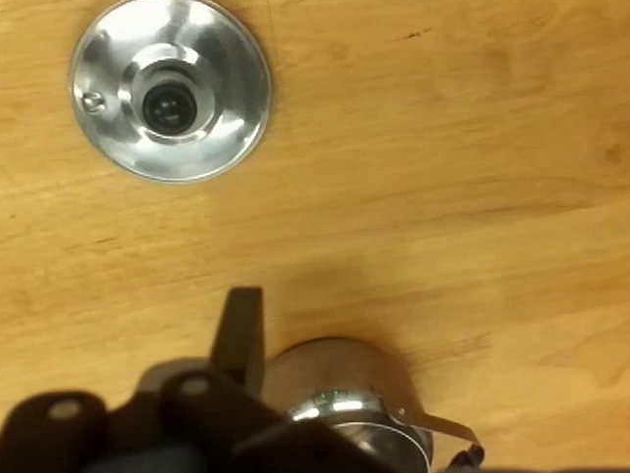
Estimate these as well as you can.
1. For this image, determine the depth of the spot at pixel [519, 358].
0.472 meters
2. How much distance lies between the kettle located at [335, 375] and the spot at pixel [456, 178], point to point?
0.130 meters
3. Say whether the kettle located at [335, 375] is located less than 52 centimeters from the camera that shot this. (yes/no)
yes
